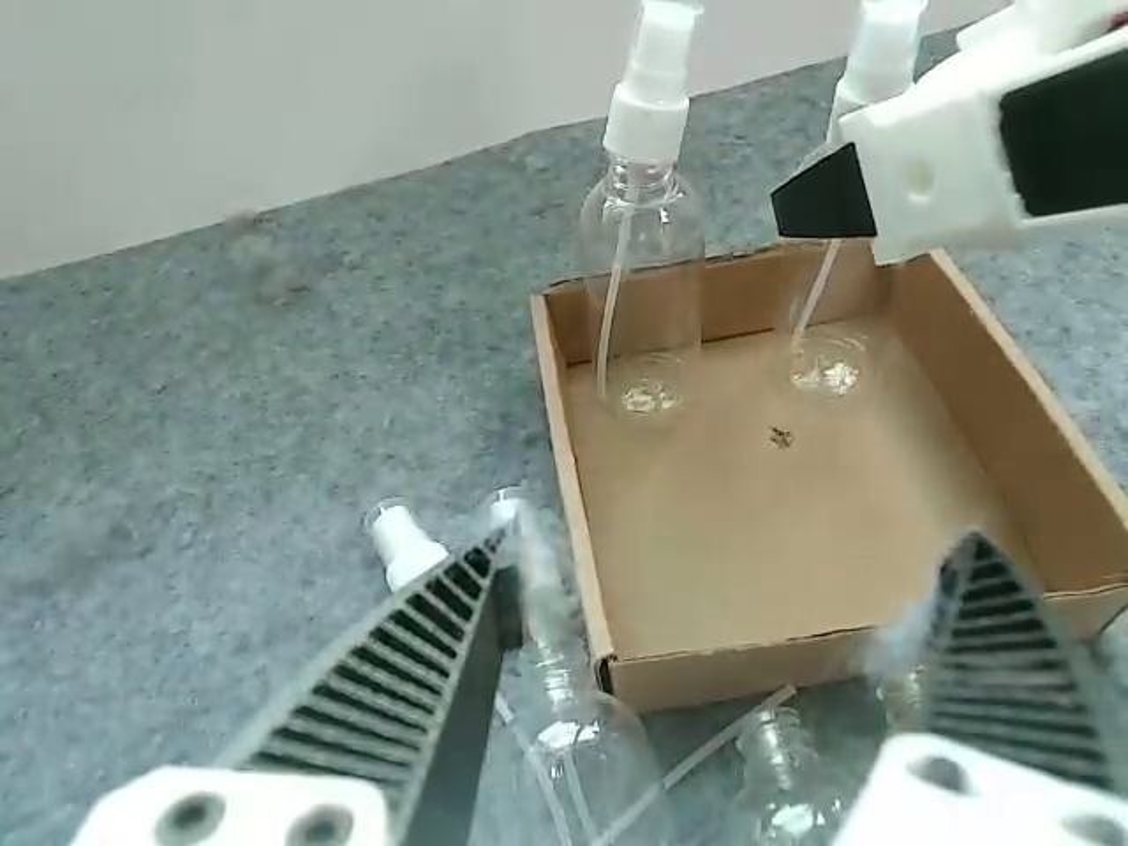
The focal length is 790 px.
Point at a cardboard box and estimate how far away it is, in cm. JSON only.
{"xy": [742, 559], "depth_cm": 26.4}
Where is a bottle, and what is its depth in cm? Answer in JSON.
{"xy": [640, 219], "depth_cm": 24.6}
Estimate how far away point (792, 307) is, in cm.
30.6
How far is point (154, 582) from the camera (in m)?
0.284
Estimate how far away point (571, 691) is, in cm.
23.2
